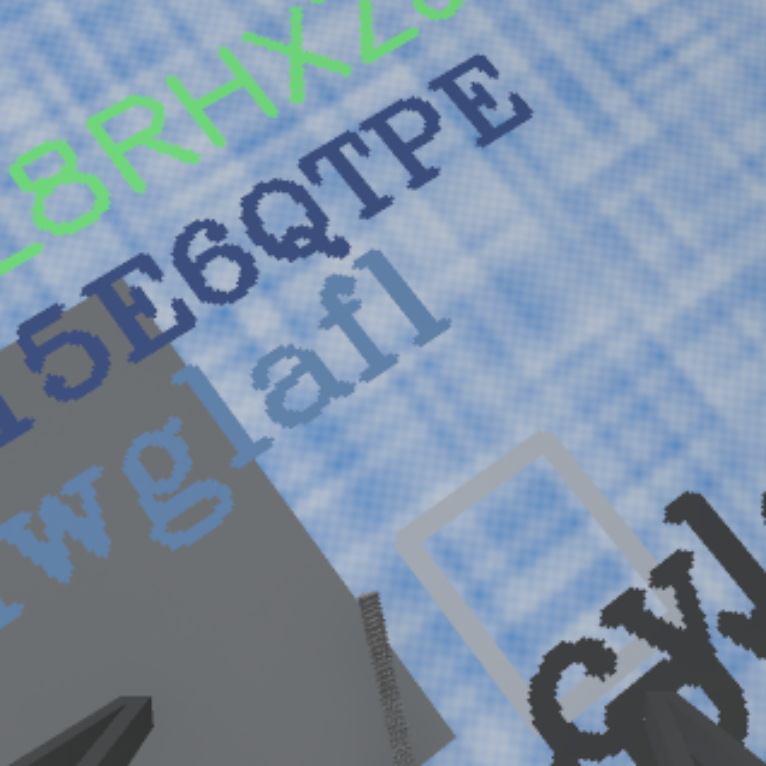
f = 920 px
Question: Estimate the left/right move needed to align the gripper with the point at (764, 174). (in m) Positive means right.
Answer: 0.054

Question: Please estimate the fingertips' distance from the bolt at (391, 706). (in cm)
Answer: 0.1

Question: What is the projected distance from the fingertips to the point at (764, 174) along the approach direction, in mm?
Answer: 46

